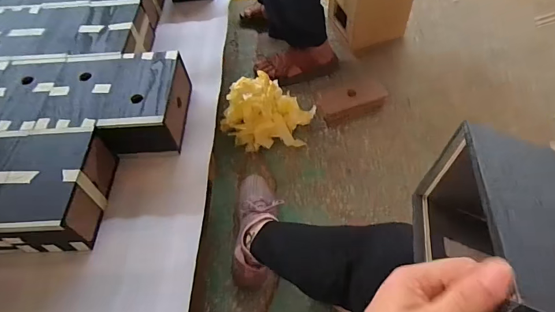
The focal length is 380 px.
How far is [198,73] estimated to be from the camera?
991 mm

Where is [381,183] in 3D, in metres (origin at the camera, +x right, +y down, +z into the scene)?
(0.265, 0.069, 0.945)

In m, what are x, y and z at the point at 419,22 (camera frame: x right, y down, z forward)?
(0.505, -0.474, 1.321)

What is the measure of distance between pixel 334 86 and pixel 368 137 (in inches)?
7.73

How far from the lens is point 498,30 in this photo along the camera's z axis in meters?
1.30

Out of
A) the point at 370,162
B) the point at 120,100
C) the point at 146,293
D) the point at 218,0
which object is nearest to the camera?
the point at 146,293

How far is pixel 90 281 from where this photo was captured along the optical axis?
71.8 cm

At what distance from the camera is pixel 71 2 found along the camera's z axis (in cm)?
105.4

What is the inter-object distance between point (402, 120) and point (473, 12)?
645 millimetres

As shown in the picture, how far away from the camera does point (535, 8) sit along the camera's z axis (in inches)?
53.36

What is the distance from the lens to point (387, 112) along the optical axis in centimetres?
106.4

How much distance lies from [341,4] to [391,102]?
371 millimetres

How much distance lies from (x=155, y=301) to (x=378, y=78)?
0.86 m

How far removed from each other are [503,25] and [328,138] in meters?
0.83

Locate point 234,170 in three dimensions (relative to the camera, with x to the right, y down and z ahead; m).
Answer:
(-0.110, 0.039, 0.973)

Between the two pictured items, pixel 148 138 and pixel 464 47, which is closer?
pixel 148 138

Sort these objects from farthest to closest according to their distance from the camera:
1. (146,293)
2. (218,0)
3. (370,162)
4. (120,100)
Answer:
1. (218,0)
2. (370,162)
3. (120,100)
4. (146,293)

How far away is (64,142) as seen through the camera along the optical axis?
747mm

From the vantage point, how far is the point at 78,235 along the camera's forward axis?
0.70 meters

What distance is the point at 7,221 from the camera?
0.70 metres

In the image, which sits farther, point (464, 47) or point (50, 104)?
point (464, 47)

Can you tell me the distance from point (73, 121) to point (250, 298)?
1.671 ft

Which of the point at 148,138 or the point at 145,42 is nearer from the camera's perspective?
the point at 148,138
